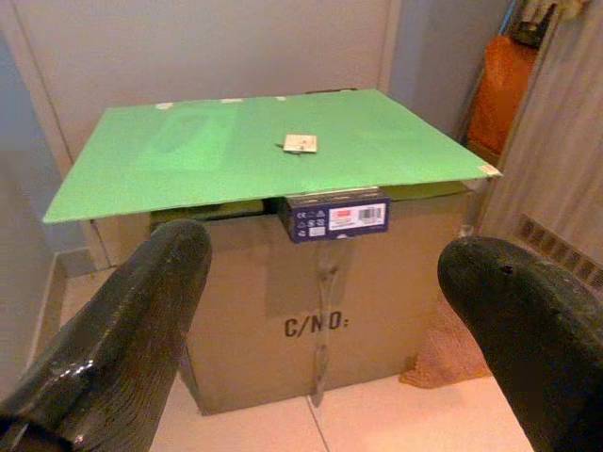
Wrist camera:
Of the two, pixel <299, 331> and pixel <487, 100>, which is closest to the camera? Reply in plain English.
Of the two, pixel <299, 331> and pixel <487, 100>, the one nearest the camera is pixel <299, 331>.

Please report the distance between the lens and pixel <322, 321>. Use meters. Reply in plain English.
The range from the camera to pixel <322, 321> is 0.674 m.

What distance separates pixel <526, 243> from the camera? Use meters. Reply in plain English.
Pixel <526, 243> sits 0.999 m from the camera.

At what distance from the camera does pixel <559, 256> appear? Use meters. Reply in plain English.
The estimated depth of pixel <559, 256> from the camera is 0.921 m.

quick q: pixel <494, 280> under 0.2 m from the cam? Reply YES or NO.
YES

Distance of pixel <228, 121> relative to pixel <526, 243>? Use meters. Reply in plain English.
Pixel <228, 121> lies at a distance from pixel <526, 243> of about 0.827 m.

How far apart, point to point, are pixel <494, 280> and pixel <559, 256>? Use meters. Reply in plain English.
distance from pixel <494, 280> to pixel <559, 256> is roughly 1.030 m

What's the distance to pixel <228, 121> from the camera position? Use meters. Reply in plain English.
Pixel <228, 121> has a depth from the camera of 0.680 m.

